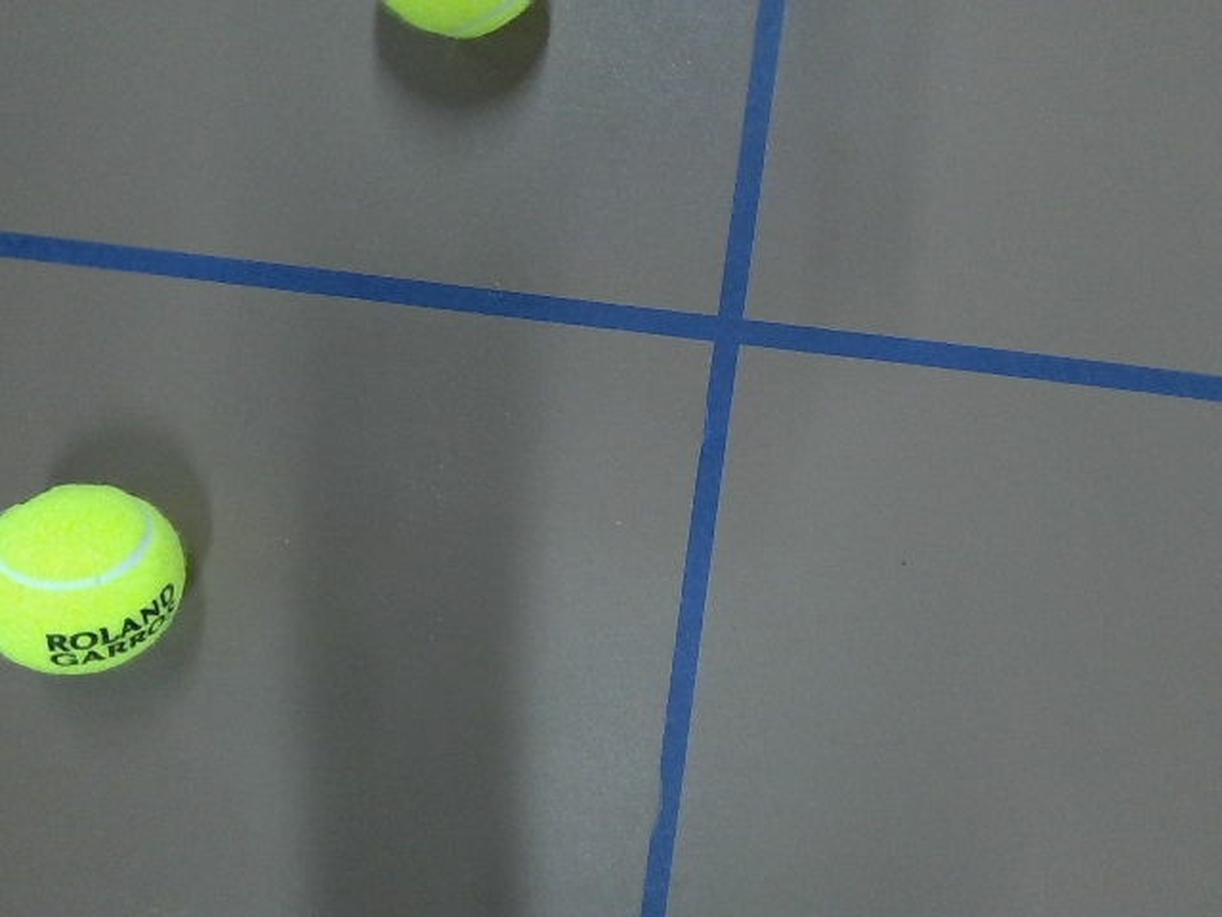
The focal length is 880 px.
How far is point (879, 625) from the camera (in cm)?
35.8
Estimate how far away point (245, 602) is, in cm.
35.9
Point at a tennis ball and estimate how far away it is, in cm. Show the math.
Position in the image: (90, 558)
Endpoints: (92, 486), (92, 671)
Size in pixels = 671 − 486 = 185 px
True size ≈ 6.5 cm
Depth = focal length × true size ÷ size in pixels = 880 × 6.5 ÷ 185 = 30.9 cm
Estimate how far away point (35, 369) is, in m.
0.354
